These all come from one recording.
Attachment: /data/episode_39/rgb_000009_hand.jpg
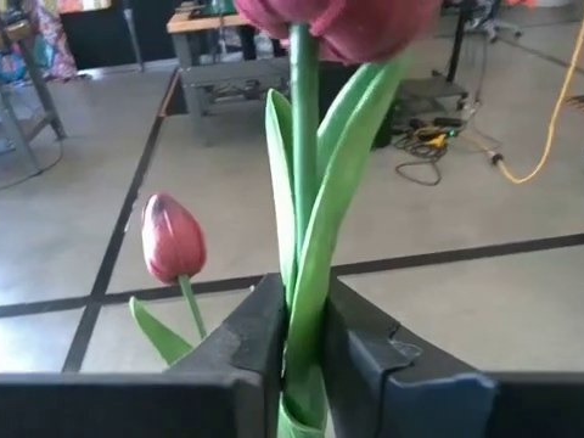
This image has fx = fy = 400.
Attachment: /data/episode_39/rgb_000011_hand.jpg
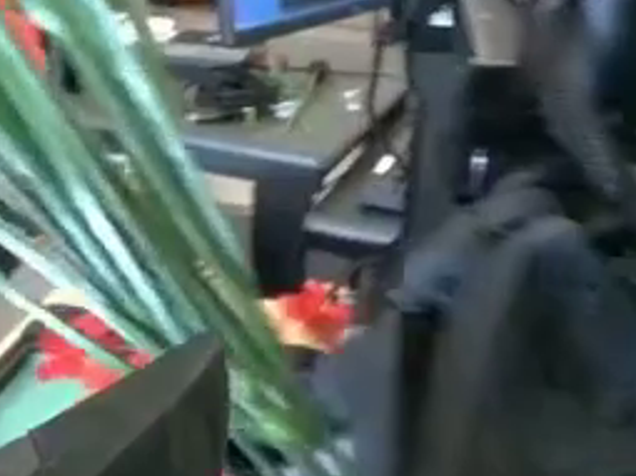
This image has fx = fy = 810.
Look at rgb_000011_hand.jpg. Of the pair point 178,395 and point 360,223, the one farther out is point 360,223.
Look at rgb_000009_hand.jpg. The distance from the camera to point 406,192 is 7 ft.
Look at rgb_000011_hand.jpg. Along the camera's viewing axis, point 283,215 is 3 ft out.
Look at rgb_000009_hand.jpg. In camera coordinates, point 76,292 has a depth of 6 ft.
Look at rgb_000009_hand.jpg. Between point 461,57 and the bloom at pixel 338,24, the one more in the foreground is the bloom at pixel 338,24.
